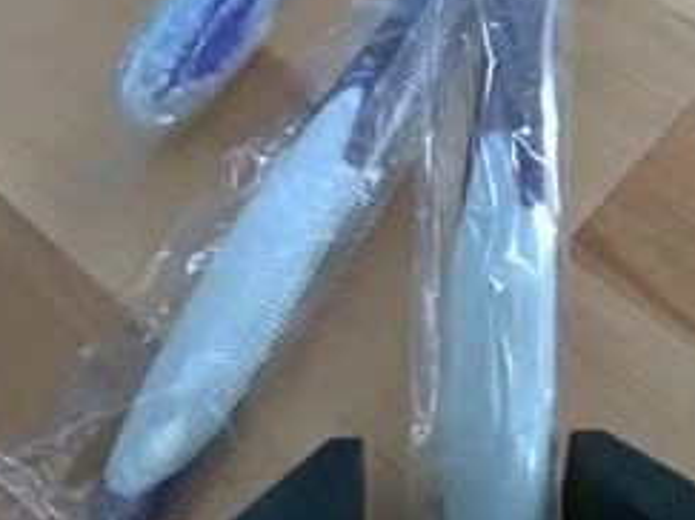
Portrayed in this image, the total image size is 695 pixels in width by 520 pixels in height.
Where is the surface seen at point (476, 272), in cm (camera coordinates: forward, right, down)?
(9.6, 1.3, 0.1)

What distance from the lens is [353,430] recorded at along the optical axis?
0.356 ft

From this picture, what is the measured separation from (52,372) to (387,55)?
60 mm

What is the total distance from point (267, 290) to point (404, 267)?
17 millimetres

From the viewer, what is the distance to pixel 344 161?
0.115 m

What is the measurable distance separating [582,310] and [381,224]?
0.027 metres

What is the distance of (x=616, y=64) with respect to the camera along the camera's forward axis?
5.03 inches

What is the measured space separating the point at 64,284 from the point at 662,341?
0.251ft

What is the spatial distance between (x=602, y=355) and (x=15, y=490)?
0.072 m

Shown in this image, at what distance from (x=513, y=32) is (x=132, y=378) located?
6.2 centimetres

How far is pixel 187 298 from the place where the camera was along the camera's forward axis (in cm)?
12.0

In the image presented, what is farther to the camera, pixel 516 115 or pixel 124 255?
pixel 124 255

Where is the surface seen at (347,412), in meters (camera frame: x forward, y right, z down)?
(0.110, 0.000, 0.018)

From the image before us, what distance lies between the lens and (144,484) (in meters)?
0.109

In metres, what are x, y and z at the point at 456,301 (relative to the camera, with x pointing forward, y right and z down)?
(0.097, 0.011, 0.004)

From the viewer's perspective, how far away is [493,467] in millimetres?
90

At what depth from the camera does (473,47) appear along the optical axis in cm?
11.0

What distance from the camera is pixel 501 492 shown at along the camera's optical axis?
8.9 cm

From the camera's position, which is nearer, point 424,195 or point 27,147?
point 424,195

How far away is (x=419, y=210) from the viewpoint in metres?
0.115

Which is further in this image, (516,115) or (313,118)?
(313,118)
